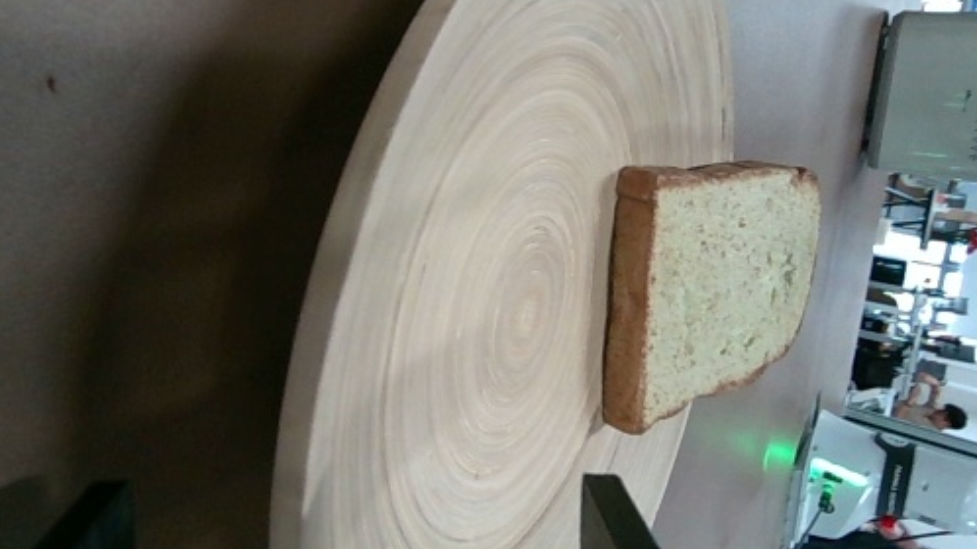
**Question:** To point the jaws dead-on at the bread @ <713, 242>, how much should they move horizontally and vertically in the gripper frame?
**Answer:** right 145 mm and up 31 mm

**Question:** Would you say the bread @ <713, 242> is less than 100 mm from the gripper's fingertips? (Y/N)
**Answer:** N

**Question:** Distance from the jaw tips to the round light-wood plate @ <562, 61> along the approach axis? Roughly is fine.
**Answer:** about 91 mm

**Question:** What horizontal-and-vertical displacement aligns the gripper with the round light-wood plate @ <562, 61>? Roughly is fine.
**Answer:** right 60 mm and up 102 mm

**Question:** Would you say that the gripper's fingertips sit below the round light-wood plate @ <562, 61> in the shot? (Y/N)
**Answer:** Y

